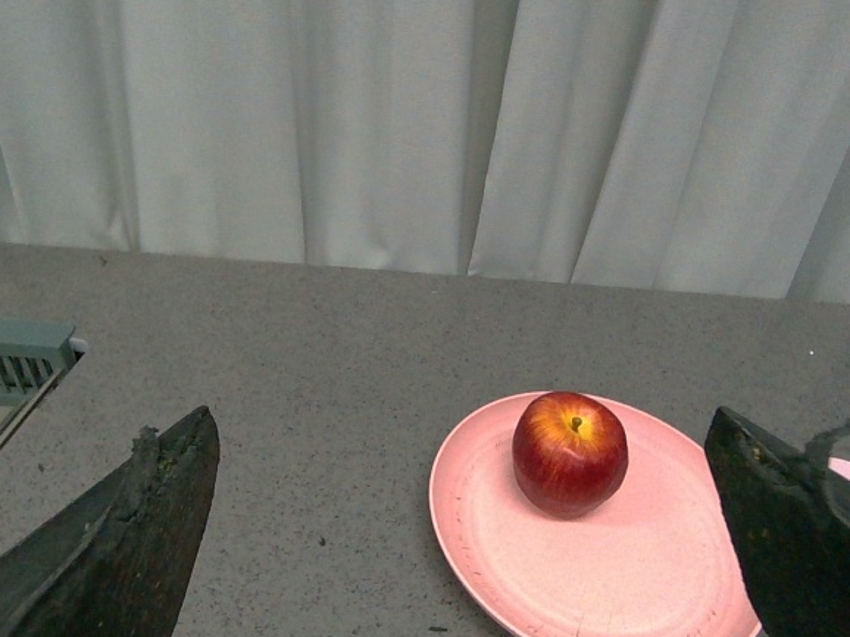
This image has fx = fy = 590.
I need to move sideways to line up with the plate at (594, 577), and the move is 11.5 centimetres to the right.
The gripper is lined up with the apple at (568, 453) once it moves 9.8 centimetres to the right and 20.0 centimetres down.
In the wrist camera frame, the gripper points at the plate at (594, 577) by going down.
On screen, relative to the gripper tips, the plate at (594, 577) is lower.
